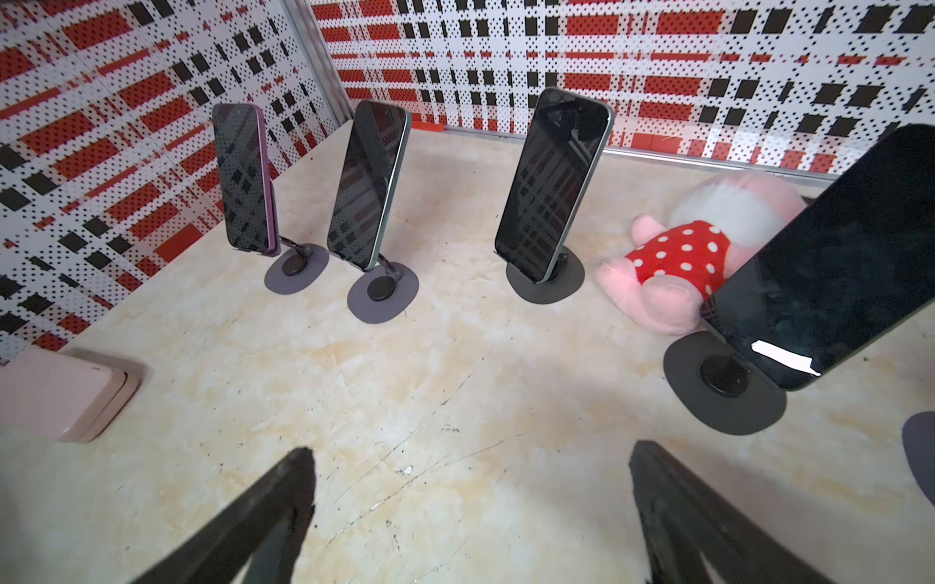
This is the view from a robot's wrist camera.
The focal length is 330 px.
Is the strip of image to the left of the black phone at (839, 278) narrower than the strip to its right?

No

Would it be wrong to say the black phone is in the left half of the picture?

Yes

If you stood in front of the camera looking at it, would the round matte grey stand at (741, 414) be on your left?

Yes

